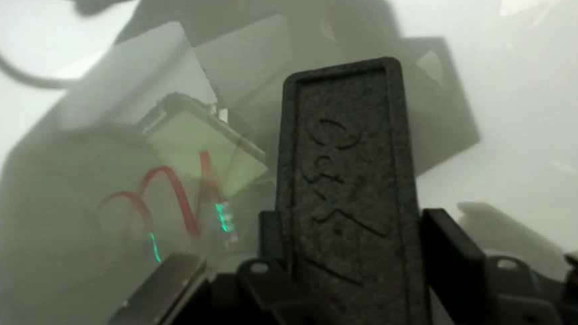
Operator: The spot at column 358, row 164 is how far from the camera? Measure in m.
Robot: 0.177
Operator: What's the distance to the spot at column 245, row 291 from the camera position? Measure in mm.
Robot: 115
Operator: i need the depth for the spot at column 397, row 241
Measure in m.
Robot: 0.158
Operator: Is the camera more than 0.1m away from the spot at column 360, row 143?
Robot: Yes.
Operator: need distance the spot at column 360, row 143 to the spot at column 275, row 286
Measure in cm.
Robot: 8.3
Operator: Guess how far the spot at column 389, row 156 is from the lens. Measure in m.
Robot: 0.177
